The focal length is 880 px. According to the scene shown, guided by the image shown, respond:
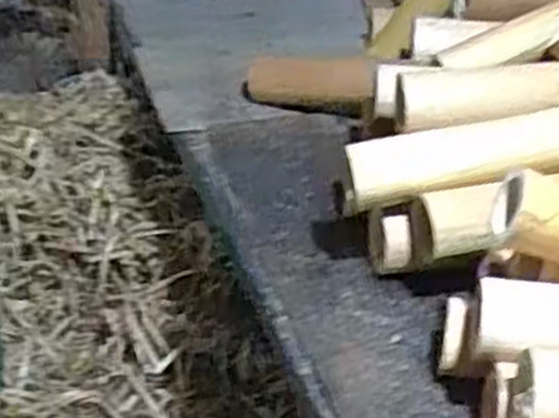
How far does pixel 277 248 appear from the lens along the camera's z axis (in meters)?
0.69

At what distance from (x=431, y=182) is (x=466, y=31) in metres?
0.30

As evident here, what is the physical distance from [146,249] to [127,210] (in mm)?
58

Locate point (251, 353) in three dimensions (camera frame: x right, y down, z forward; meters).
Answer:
(-0.031, 0.163, 0.990)

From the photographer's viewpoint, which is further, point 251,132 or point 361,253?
point 251,132

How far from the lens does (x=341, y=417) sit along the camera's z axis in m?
0.53

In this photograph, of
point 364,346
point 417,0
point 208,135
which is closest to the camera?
point 364,346

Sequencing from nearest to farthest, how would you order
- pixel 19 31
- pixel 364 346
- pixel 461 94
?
pixel 364 346
pixel 461 94
pixel 19 31

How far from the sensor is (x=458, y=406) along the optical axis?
1.729 ft

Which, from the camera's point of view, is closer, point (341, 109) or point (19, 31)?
point (341, 109)

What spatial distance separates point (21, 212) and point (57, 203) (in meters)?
0.04

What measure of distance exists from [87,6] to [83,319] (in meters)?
0.46

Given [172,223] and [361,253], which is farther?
[172,223]

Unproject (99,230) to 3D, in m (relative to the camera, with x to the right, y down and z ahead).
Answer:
(-0.208, 0.026, 1.046)

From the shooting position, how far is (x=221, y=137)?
0.84m

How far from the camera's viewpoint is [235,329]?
97.9cm

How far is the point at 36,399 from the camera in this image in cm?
104.8

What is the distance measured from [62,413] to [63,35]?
56.95 inches

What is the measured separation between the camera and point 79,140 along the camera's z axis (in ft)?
3.70

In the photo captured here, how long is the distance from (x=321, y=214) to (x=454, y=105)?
0.14 metres

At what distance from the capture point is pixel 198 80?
989mm

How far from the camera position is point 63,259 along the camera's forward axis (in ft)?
3.55

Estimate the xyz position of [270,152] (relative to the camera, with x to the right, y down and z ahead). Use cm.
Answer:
(-0.8, -5.2, 81.1)
